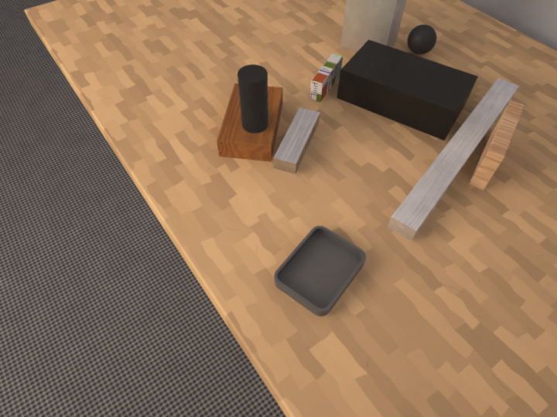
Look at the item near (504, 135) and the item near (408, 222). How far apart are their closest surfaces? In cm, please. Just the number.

0.4

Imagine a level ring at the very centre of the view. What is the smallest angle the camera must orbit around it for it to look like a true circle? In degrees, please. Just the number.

37

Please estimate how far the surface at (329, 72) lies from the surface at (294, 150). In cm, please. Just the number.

13.7

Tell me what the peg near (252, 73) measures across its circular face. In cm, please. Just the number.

3.1

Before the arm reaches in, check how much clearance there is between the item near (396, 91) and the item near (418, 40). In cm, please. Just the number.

6.1

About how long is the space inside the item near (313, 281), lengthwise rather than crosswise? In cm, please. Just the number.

7.1

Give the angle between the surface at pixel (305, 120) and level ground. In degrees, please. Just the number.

0

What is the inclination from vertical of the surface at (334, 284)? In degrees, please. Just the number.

90

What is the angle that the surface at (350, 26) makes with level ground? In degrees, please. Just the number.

90

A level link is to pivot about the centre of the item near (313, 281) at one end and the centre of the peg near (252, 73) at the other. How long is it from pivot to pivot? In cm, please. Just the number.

18.7

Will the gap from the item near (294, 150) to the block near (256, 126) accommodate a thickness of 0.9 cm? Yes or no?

No

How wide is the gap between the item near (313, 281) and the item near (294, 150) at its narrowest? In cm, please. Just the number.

8.0

